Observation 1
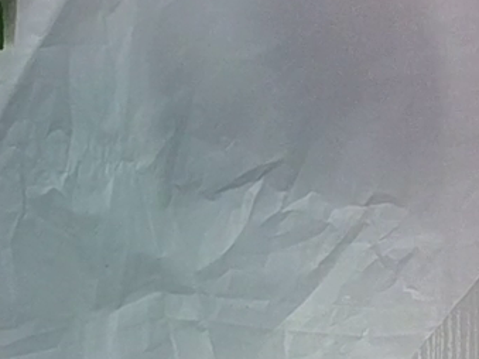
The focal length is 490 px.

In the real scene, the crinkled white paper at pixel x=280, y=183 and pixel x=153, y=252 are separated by 74 mm, point to point.
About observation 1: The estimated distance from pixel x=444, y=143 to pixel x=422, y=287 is 69 mm.
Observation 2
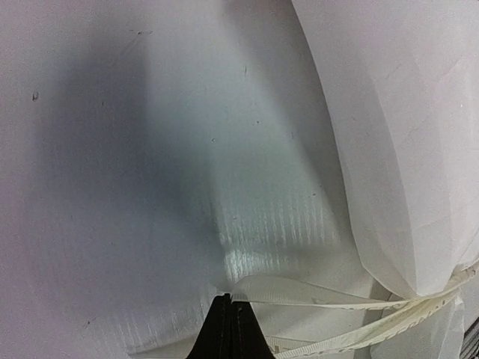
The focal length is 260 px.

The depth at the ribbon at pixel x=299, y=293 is 131 mm.
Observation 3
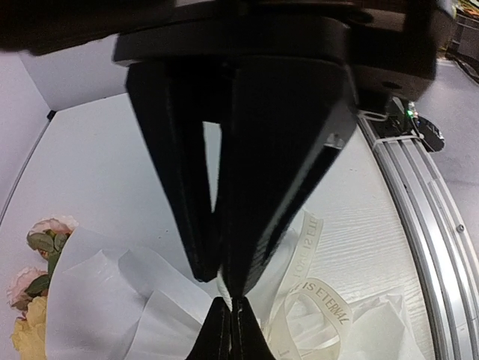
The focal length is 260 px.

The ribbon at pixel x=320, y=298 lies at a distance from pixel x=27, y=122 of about 730 mm.
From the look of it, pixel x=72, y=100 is 587 mm from the camera.
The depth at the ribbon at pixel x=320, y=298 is 222 mm.
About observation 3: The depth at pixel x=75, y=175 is 412 mm.
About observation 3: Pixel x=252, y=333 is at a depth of 65 mm.
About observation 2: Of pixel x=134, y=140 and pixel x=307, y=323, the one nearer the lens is pixel x=134, y=140.
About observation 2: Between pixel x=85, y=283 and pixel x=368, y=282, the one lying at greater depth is pixel x=368, y=282.
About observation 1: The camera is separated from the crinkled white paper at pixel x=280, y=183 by 232 mm.
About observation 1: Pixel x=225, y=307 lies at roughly 241 mm from the camera.
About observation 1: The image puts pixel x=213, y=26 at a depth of 233 mm.
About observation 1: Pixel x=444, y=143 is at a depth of 217 mm.
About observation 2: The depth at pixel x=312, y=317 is 133 mm.
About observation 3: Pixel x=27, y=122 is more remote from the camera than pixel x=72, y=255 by 307 mm.
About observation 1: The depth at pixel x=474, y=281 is 218 mm.
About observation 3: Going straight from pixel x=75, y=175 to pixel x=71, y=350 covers 355 mm.
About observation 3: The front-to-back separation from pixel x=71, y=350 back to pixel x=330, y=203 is 189 mm.
